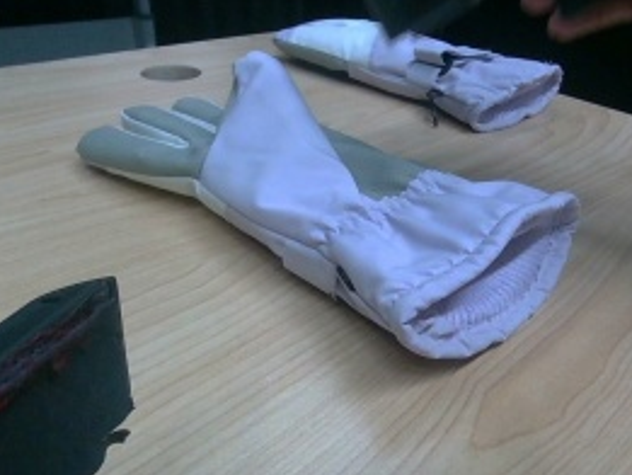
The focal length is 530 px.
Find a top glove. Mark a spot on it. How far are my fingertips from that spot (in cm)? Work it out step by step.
Where the fingertips would meet: at (382, 311), depth ≈ 11.2 cm
Top glove: at (490, 88), depth ≈ 36.1 cm
Ahead = object depth − fingertip depth = 36.1 − 11.2 = 24.9 cm
Right of the fingertips ≈ 9.9 cm
Down from the fingertips ≈ -13.9 cm
Distance = √(ahead² + right² + down²) = √(24.9² + 9.9² + (-13.9)²) = 30.2 cm
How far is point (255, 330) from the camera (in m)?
0.190
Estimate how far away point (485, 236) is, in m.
0.179
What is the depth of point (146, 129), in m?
0.288
